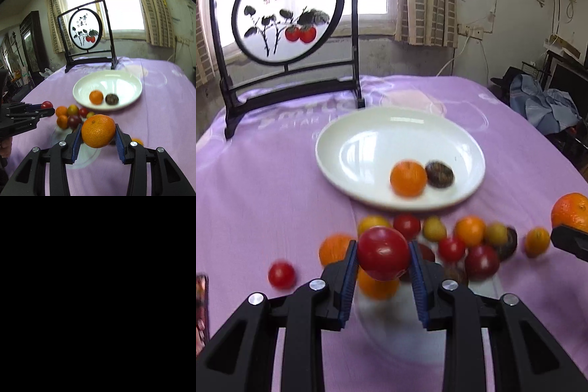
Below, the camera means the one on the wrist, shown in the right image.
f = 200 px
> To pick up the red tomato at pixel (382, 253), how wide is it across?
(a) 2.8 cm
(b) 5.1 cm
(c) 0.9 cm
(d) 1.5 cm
(a)
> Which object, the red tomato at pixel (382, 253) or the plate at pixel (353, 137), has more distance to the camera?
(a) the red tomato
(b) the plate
(b)
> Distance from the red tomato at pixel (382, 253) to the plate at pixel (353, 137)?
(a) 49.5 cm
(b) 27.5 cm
(b)
